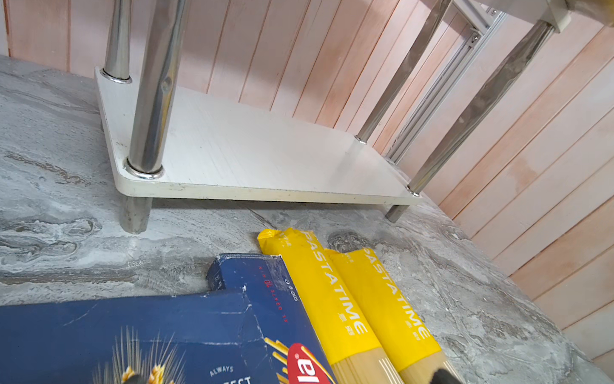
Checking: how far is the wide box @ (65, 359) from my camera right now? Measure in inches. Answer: 4.4in
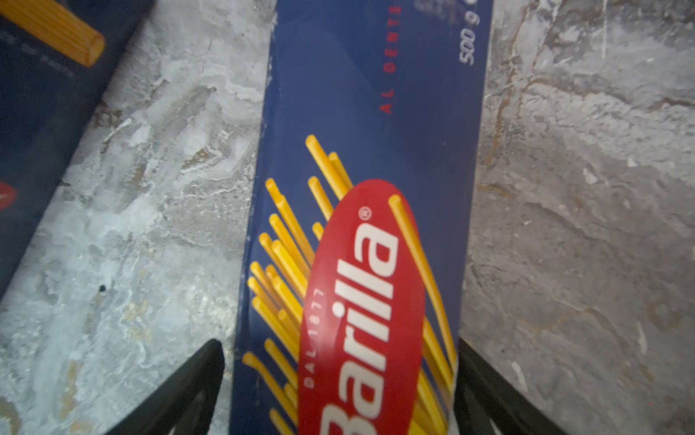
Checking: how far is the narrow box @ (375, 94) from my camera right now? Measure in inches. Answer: 2.8in
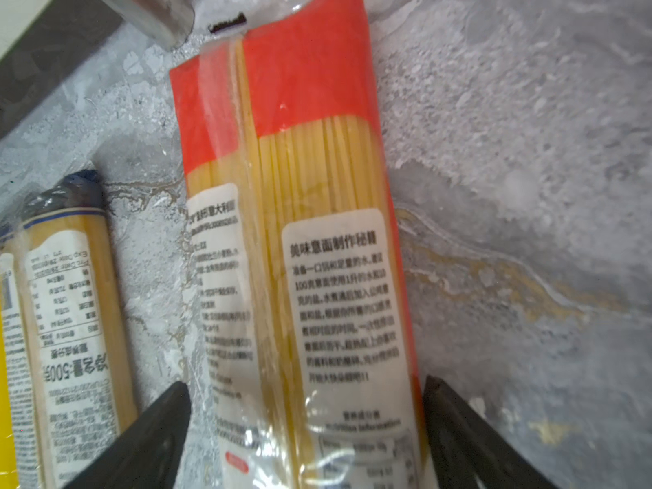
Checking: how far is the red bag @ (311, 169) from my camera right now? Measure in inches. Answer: 3.6in
